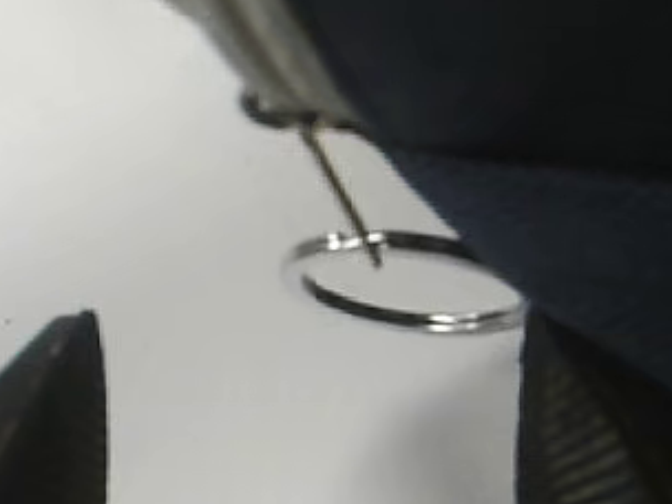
Which has more distance from the camera: the point at (x=611, y=438) or the point at (x=485, y=348)? -> point at (x=485, y=348)
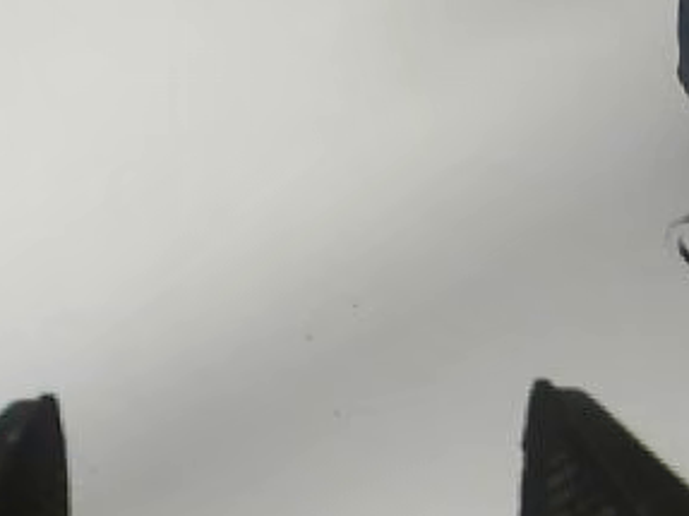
Which has more distance from the camera: the point at (x=85, y=20) or the point at (x=637, y=10)? -> point at (x=85, y=20)
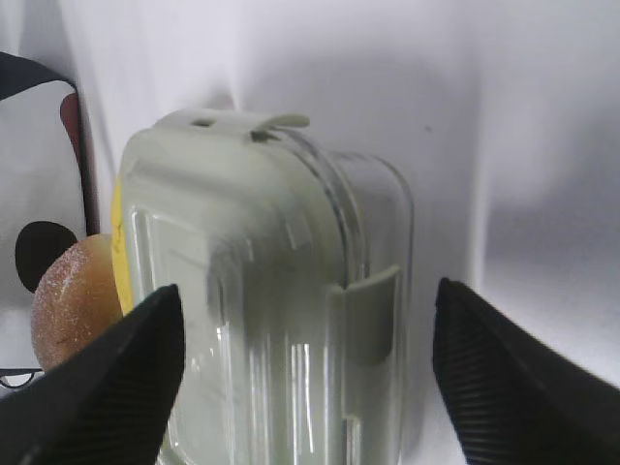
Which has more distance from the camera: the point at (x=604, y=206) or the point at (x=344, y=43)? -> point at (x=344, y=43)
